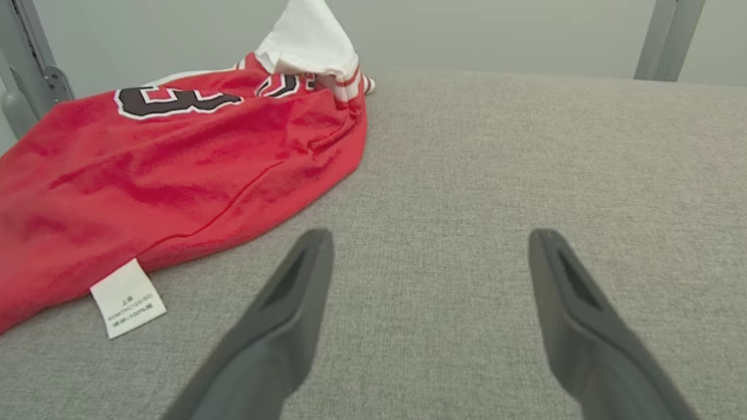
In the real world, how wide is the white care label, in cm? Digits only.
=> 2.6
Is it the white care label or the garment that's farther from the camera?
=> garment
How far apart, point to point, are the garment at [167, 166] and the white care label at [127, 296], in cm? Digits only.
=> 8.0
